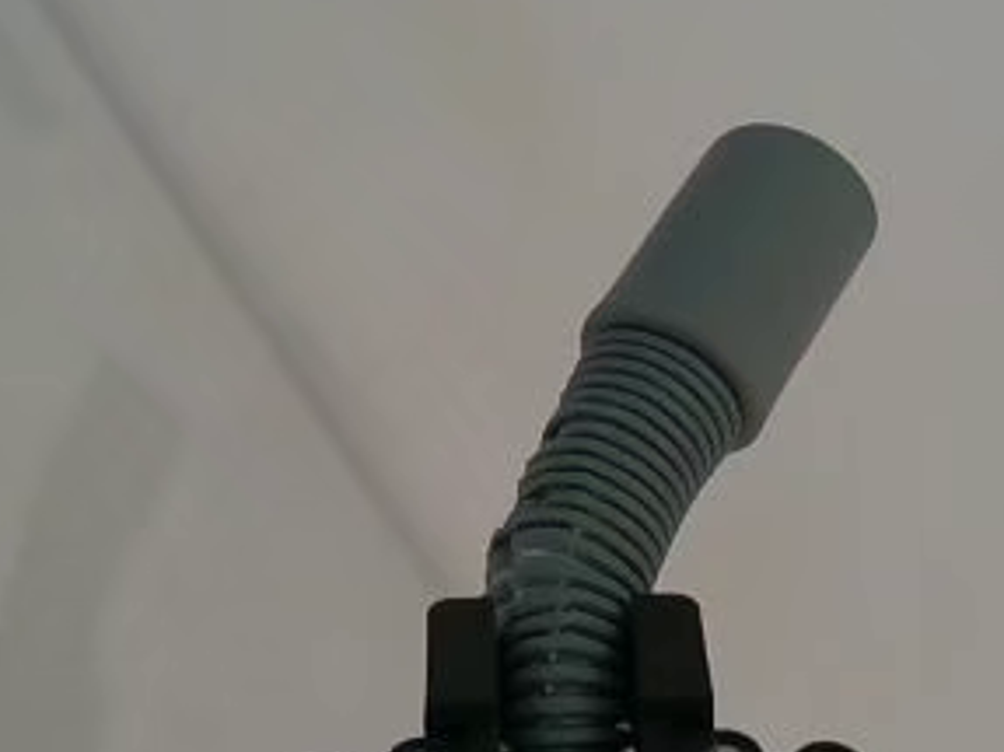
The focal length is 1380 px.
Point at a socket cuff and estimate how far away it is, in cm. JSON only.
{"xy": [760, 271], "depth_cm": 18.0}
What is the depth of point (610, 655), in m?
0.17
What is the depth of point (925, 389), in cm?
38.9
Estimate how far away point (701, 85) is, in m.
0.40
